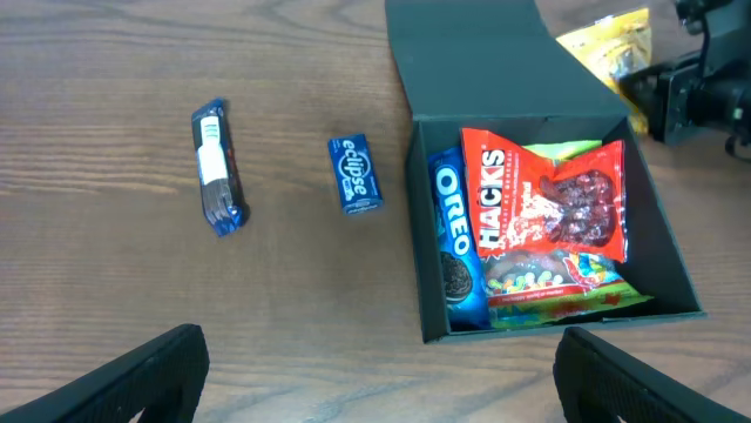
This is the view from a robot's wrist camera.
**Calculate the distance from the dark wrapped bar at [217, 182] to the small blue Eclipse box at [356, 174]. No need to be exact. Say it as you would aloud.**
thirteen centimetres

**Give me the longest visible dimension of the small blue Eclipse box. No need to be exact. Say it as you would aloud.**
eight centimetres

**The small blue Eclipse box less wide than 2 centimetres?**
no

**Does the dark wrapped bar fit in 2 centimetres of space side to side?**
no

